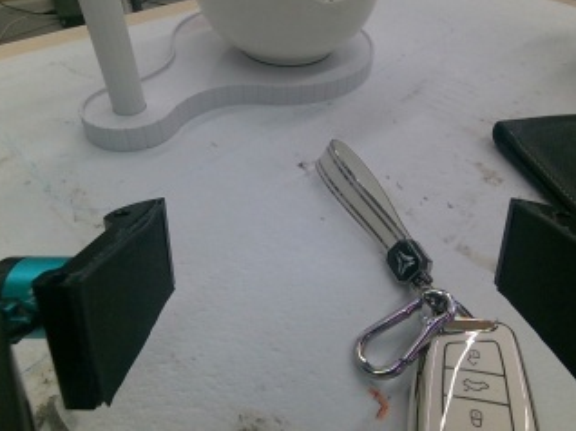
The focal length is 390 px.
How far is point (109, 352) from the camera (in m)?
0.071
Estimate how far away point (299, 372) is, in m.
0.153
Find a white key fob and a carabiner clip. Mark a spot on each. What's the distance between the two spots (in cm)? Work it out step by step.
White key fob: at (470, 395), depth ≈ 13.5 cm
Carabiner clip: at (435, 299), depth ≈ 16.1 cm
Offset across the image ≈ 2.8 cm
Depth offset = 16.1 − 13.5 = 2.6 cm
Straight-line distance = √(offset across the image² + depth offset²) = √(2.8² + 2.6²) = 3.8 cm
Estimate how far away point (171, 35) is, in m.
0.328
